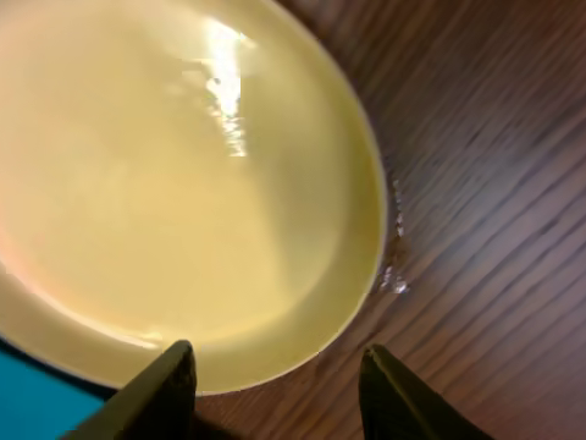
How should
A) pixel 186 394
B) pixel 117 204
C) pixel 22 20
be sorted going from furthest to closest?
pixel 117 204, pixel 22 20, pixel 186 394

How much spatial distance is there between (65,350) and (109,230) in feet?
0.22

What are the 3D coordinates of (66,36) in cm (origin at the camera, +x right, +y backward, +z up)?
(-8.0, -13.5, 6.5)

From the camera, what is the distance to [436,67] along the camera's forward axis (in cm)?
13.6

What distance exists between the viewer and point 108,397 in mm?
223

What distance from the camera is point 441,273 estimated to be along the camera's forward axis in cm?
17.2

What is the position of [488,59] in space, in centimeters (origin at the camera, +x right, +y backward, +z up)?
(6.5, -13.4, 5.4)

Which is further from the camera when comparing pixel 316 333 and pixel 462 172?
pixel 316 333

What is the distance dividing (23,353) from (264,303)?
0.14 m

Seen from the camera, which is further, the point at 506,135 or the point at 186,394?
the point at 506,135

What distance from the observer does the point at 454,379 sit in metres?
0.20

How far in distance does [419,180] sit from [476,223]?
30 mm

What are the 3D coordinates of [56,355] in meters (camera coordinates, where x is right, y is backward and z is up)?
(-0.112, -0.183, -0.064)

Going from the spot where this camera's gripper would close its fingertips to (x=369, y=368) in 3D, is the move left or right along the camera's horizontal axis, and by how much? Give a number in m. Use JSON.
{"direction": "right", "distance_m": 0.021}

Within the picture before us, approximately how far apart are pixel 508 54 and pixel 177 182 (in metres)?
0.13

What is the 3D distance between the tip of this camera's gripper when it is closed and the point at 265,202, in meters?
0.08

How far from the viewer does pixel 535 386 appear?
0.20m

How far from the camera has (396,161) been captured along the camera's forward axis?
15.2cm

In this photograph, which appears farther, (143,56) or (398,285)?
(398,285)

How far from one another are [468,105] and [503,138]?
0.061ft

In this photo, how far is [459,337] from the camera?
187 mm

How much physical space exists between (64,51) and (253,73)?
0.07 meters

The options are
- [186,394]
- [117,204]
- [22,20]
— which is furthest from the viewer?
[117,204]

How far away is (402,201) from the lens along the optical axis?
158 mm

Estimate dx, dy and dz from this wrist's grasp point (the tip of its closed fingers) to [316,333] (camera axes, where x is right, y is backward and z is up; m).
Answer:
(0.015, -0.083, -0.016)

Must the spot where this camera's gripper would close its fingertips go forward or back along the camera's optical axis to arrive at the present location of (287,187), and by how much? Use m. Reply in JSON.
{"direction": "forward", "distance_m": 0.062}

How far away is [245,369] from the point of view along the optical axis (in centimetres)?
19.1
